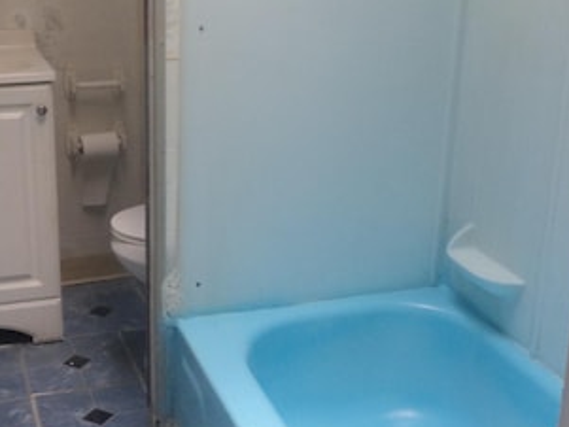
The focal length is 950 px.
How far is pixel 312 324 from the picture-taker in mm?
2482

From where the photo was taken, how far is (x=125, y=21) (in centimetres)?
328

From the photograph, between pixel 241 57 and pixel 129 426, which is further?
pixel 129 426

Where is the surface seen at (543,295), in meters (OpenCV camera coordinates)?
(0.61, 0.19, 2.23)

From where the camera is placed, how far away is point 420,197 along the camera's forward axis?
2569mm

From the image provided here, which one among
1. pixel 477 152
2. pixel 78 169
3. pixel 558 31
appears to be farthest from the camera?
pixel 78 169

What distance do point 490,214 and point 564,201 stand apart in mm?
314

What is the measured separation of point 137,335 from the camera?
10.3 ft

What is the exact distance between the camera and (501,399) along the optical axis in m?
2.35

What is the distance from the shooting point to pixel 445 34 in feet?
7.95

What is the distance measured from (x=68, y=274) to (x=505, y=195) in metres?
1.80

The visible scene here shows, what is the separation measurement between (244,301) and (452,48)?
0.85 metres

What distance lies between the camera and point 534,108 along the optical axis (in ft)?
7.17

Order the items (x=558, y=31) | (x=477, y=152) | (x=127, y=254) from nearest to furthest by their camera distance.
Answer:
(x=558, y=31) → (x=477, y=152) → (x=127, y=254)

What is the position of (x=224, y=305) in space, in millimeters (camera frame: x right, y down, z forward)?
(-155, 235, 2455)

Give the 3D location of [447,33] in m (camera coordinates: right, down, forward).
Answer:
(0.42, -0.46, 2.42)

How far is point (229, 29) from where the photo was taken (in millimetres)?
2212

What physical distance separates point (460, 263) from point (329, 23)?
27.4 inches

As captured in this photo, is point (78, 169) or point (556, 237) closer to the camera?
point (556, 237)

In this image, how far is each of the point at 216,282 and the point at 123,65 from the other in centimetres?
120

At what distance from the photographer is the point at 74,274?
3.52 meters

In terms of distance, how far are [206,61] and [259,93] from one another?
0.53 ft
